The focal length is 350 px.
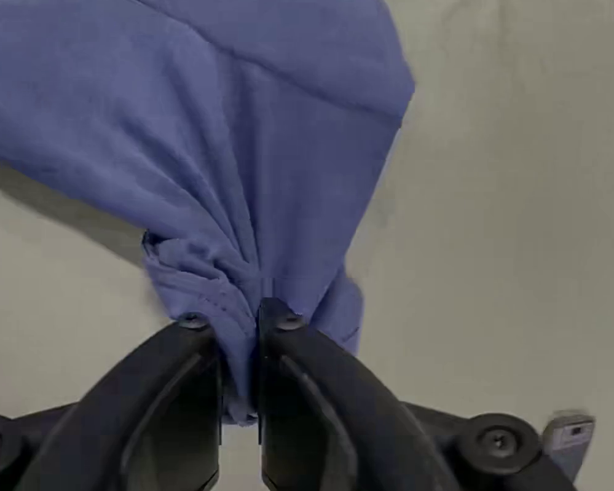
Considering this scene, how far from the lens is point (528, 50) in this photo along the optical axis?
23.8 centimetres

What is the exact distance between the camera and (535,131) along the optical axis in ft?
0.736

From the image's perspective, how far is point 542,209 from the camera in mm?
224

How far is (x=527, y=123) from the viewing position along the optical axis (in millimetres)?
223

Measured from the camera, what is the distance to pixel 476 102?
0.709ft
